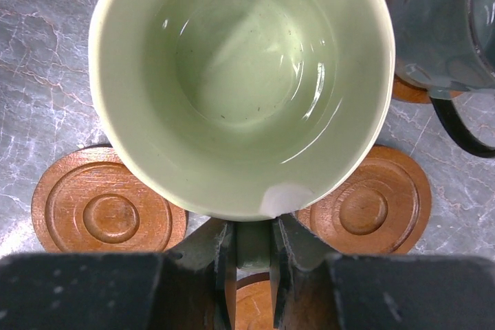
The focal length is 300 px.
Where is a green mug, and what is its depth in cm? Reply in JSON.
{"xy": [243, 89], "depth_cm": 13.9}
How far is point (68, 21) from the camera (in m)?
0.191
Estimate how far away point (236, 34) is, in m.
0.133
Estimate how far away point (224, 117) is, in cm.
14.2
